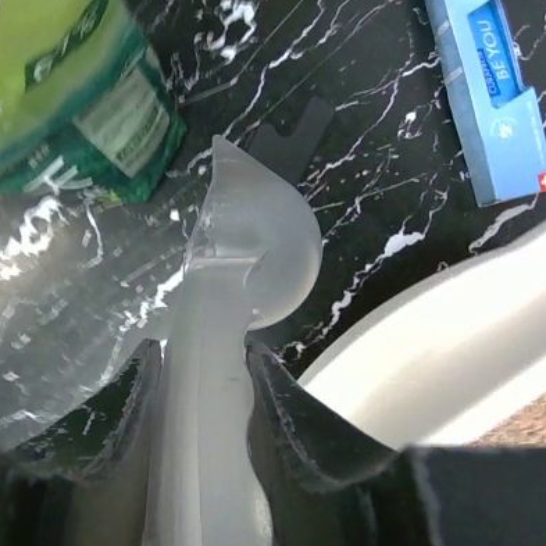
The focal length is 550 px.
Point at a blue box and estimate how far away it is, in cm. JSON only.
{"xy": [496, 114], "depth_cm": 33.1}
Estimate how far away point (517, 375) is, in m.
0.203
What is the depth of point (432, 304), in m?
0.260
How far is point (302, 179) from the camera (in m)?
0.373
